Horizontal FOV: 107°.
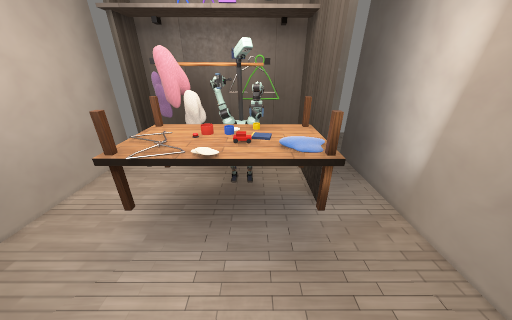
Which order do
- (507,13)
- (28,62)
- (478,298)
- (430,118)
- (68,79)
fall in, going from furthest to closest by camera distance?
(68,79) > (28,62) > (430,118) > (478,298) > (507,13)

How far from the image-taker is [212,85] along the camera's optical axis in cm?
200.5

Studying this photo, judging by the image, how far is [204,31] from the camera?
2.38 m

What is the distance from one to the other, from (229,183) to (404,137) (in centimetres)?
185.3

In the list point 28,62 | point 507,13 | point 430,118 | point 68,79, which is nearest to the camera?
point 507,13

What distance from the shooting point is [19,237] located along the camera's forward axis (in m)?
1.56

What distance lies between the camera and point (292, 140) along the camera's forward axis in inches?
50.73

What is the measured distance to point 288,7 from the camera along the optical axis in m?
1.88

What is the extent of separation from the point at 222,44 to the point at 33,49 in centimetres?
179.9

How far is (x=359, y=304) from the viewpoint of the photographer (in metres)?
1.12

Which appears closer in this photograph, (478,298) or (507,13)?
(507,13)

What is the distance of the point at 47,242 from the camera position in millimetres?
1521

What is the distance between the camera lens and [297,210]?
6.162 ft

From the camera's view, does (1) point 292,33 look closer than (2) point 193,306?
No

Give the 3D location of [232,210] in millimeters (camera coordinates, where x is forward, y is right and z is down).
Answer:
(1875, -230, 494)

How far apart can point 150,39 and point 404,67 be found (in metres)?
2.85

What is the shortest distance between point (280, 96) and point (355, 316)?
7.932ft

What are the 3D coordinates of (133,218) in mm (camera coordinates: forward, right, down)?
(1770, -1132, 540)

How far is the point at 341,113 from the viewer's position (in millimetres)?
1065

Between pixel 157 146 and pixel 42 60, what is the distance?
1.67 m

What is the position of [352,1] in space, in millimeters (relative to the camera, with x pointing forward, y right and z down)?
(1298, 654, -1074)

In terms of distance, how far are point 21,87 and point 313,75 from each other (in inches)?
106.42

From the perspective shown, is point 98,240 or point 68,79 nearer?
point 98,240
